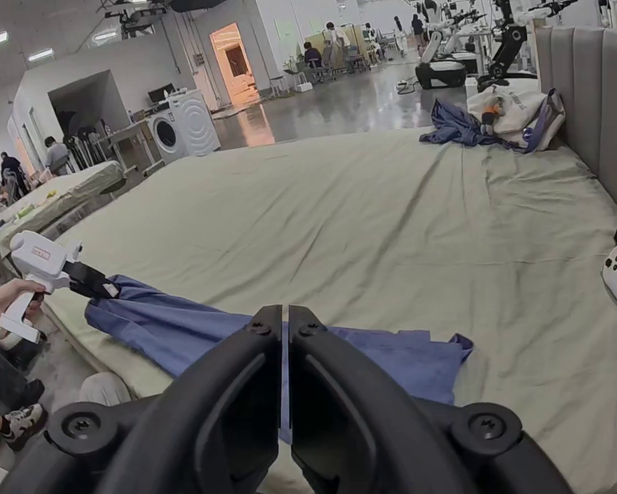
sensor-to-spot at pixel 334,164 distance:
935 millimetres
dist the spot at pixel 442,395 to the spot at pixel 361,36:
7606 millimetres
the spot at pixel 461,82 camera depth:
3140 millimetres
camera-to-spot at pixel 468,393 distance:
294 millimetres
